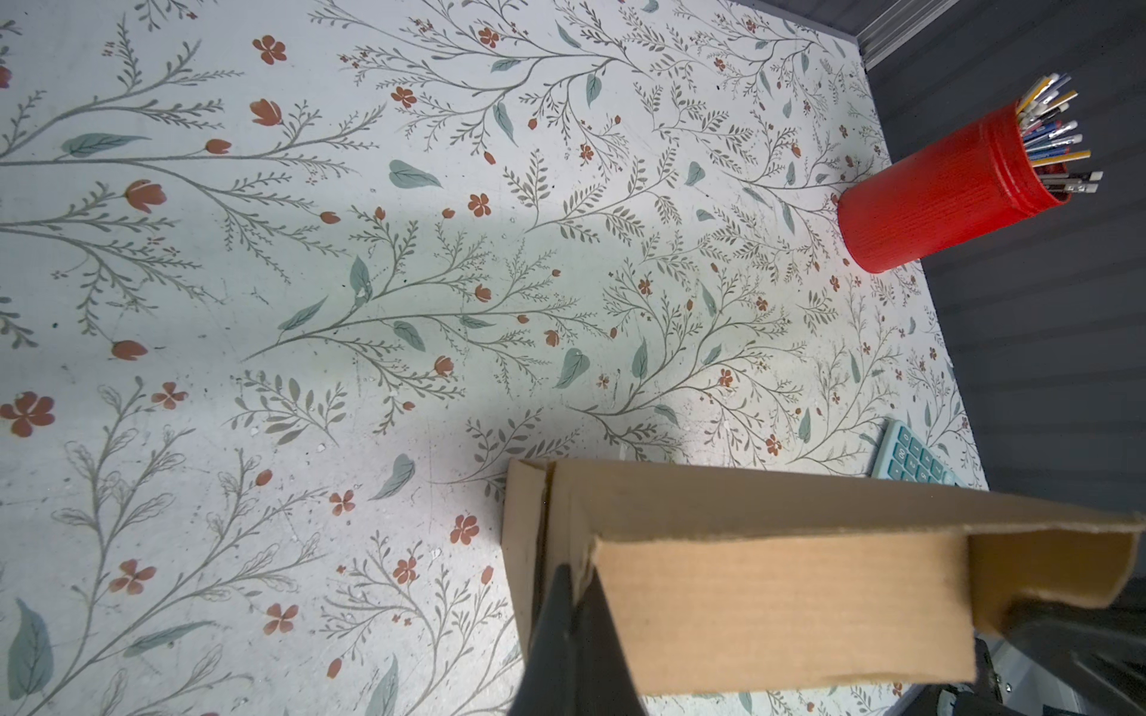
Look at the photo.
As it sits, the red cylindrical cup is 5.8 in tall.
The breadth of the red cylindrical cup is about 3.8 in.
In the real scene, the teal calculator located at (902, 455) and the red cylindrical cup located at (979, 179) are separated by 10.2 in, point to point.
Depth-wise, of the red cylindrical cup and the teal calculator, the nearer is the red cylindrical cup.
